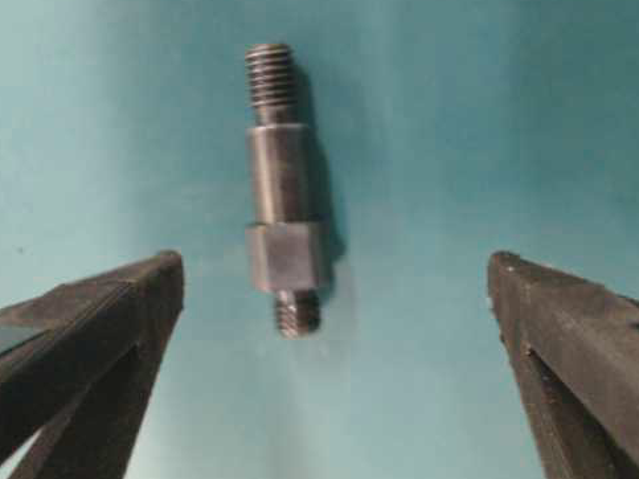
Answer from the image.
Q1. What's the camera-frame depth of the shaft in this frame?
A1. The shaft sits about 19.2 centimetres away.

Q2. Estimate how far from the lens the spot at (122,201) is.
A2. 19.8 centimetres or so.

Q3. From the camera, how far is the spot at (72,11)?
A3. Approximately 18.9 centimetres.

